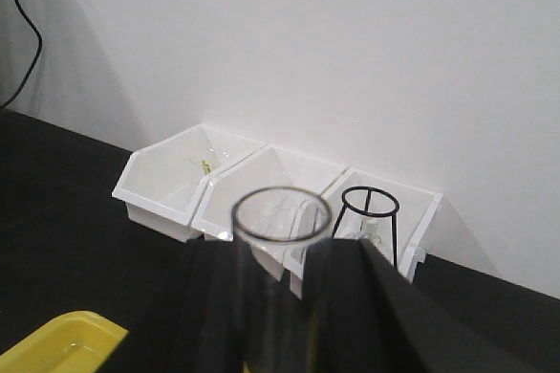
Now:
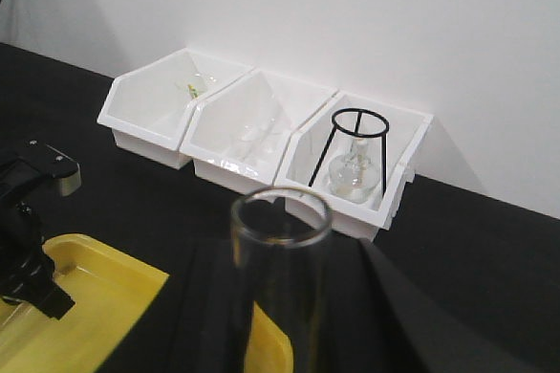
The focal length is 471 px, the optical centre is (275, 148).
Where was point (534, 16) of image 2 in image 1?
[536, 103]
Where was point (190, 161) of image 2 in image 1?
[201, 236]
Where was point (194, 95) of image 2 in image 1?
[207, 170]
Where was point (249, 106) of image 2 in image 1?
[261, 182]
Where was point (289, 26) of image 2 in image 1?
[300, 106]
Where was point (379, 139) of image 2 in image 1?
[390, 218]
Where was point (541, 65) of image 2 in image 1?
[546, 149]
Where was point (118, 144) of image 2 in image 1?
[130, 218]
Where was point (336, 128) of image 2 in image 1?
[346, 206]
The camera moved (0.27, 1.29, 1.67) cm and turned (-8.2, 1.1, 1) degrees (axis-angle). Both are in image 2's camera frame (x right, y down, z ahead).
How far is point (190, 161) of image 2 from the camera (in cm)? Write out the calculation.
Same point in image 1: (201, 236)
Lens distortion: small
With the camera's turn undone = (201, 236) rotated by (8.2, -1.1, -1) degrees = (194, 169)
Parallax in y = 169 − 161 = 8 px, too small to triangulate
Estimated depth ≈ 77.1 cm
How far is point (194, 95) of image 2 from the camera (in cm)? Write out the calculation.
Same point in image 1: (207, 170)
Lens distortion: small
With the camera's turn undone = (207, 170) rotated by (8.2, -1.1, -1) degrees = (197, 104)
Parallax in y = 104 − 95 = 9 px, too small to triangulate
Estimated depth ≈ 87.8 cm
